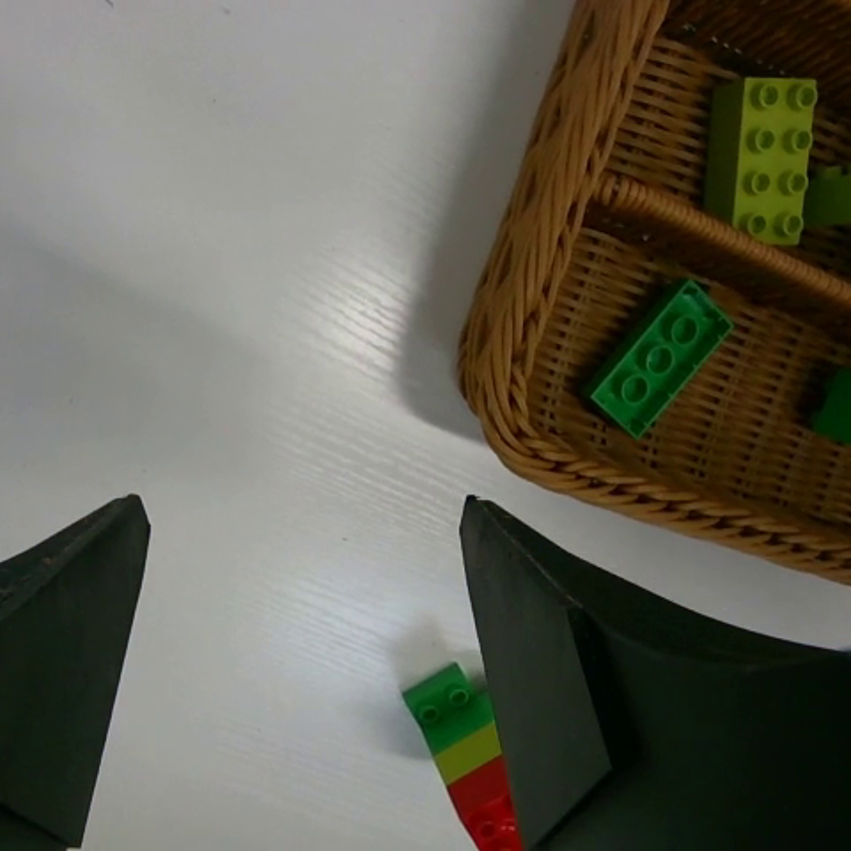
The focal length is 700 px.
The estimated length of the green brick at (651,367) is 2.6 in.
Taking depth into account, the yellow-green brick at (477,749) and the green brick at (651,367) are 7.2 in apart.
